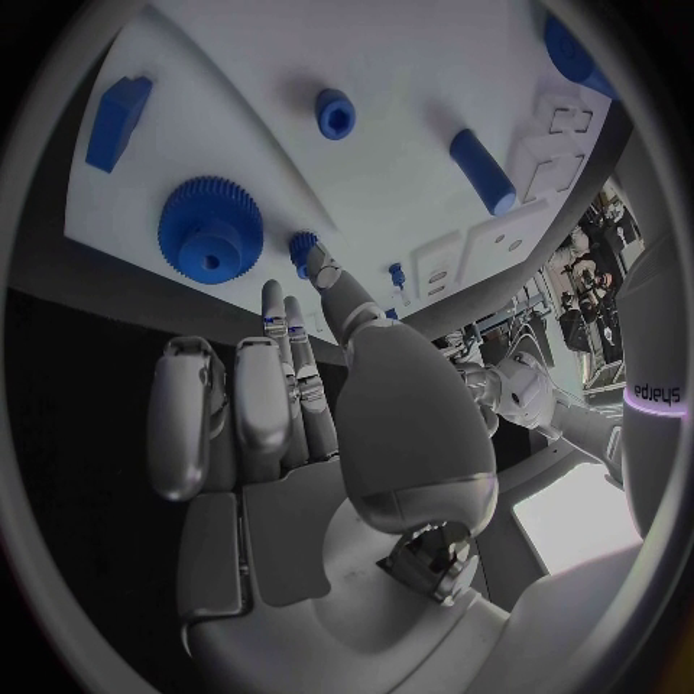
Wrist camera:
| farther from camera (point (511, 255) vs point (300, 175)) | Point (511, 255). |
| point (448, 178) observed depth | 94 mm. |
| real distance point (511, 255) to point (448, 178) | 212 mm. |
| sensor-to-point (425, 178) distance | 95 mm. |
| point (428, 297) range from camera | 259 mm. |
